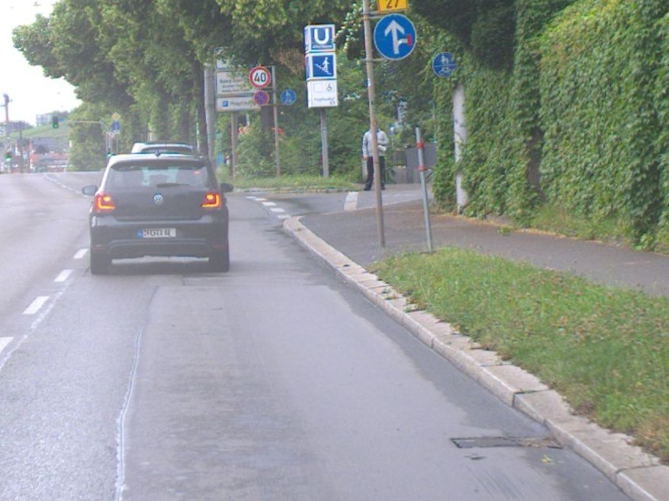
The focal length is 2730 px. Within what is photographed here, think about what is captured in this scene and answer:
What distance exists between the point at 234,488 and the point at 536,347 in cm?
553

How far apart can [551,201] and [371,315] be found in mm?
13400

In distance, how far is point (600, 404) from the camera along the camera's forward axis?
47.6 ft

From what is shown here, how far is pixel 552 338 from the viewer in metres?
17.2

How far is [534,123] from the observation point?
40.3m

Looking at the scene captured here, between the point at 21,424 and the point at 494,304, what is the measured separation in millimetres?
7209

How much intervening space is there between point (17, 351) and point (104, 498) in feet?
29.0

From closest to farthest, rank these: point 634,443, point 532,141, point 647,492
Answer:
point 647,492 → point 634,443 → point 532,141

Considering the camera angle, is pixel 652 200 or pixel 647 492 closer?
pixel 647 492

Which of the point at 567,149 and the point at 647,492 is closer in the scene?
the point at 647,492

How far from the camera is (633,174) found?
107ft

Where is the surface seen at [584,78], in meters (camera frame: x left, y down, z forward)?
(-3.29, -2.26, 36.06)

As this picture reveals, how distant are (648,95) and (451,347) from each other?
12252 mm

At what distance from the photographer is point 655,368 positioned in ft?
49.0

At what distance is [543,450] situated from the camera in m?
13.8

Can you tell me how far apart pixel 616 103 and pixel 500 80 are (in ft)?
31.5

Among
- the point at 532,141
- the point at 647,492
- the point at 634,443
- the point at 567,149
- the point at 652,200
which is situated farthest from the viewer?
the point at 532,141

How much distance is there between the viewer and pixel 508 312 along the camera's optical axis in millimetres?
20727

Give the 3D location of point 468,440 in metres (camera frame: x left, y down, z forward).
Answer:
(-0.69, 0.97, 14.18)

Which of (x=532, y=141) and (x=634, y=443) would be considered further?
(x=532, y=141)

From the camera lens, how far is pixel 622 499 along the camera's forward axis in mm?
11630

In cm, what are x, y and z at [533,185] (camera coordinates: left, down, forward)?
(-290, -95, 4002)

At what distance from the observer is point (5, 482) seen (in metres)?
12.5
